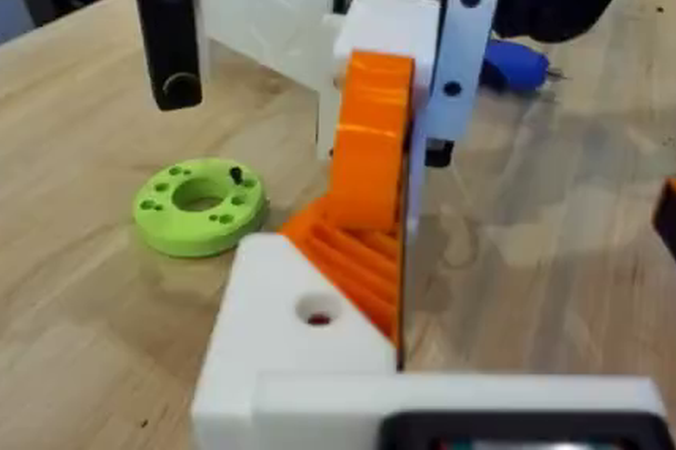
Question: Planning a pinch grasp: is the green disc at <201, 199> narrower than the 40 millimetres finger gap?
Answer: no

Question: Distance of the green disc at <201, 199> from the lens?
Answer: approx. 427 millimetres

